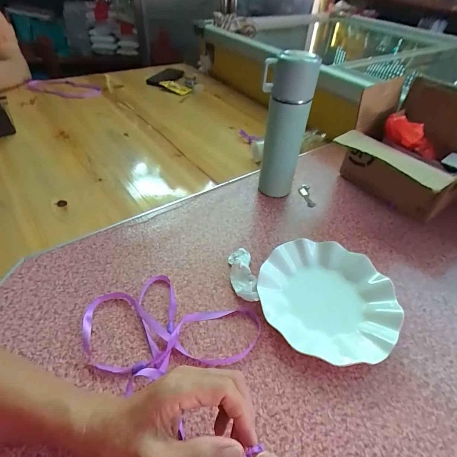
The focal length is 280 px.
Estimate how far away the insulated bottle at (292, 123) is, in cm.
50.2
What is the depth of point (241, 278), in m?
0.406
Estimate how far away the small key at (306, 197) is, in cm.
56.8
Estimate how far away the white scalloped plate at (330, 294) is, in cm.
39.4
